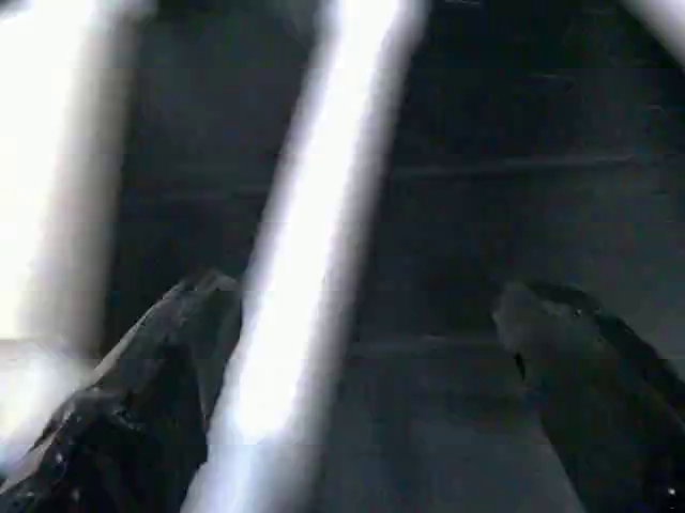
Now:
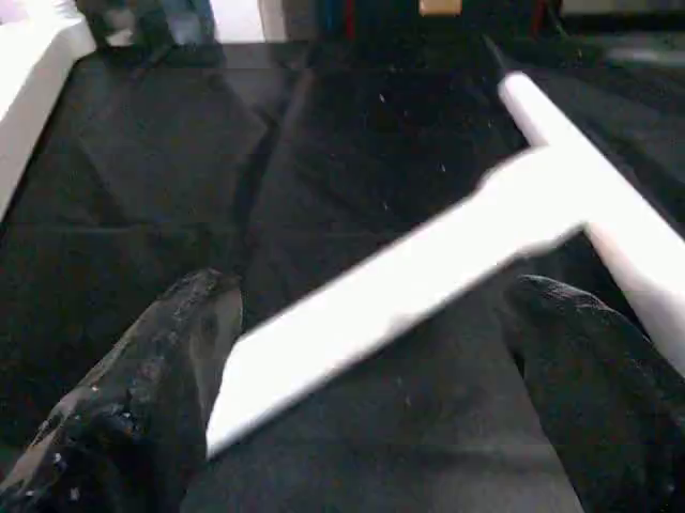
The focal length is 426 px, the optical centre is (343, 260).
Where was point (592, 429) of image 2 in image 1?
on the gripper
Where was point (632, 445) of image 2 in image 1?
on the gripper
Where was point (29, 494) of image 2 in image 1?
on the gripper
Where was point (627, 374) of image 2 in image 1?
on the gripper
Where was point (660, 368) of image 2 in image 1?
on the gripper
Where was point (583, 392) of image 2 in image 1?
on the gripper
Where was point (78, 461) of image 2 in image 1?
on the gripper
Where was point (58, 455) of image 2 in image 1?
on the gripper
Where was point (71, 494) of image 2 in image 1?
on the gripper
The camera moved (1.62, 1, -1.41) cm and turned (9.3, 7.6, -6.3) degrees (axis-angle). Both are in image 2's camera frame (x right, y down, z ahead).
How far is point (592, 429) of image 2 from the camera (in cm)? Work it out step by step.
Same point in image 1: it moves with the camera, so can't triangulate
Depth by eye: about 7.2 cm
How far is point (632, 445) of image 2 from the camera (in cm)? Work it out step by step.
Same point in image 1: it moves with the camera, so can't triangulate
Depth by eye: about 6.4 cm
